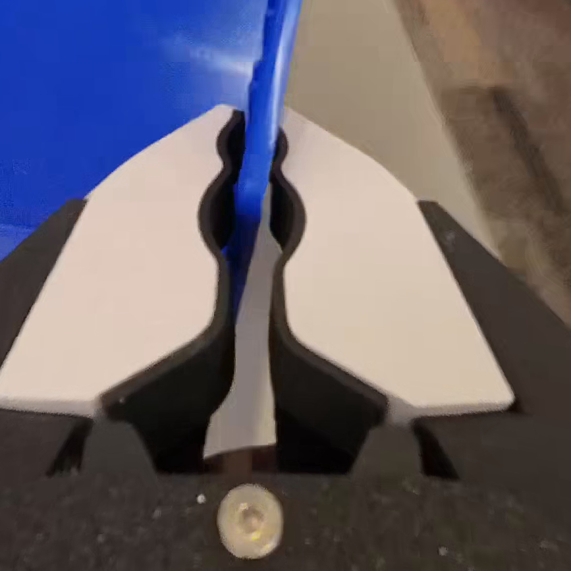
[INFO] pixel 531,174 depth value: 1245 mm
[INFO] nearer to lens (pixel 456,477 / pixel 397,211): Pixel 456,477
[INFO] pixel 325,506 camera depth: 57 mm
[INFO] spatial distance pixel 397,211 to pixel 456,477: 44 mm
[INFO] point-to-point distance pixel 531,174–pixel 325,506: 1350 mm
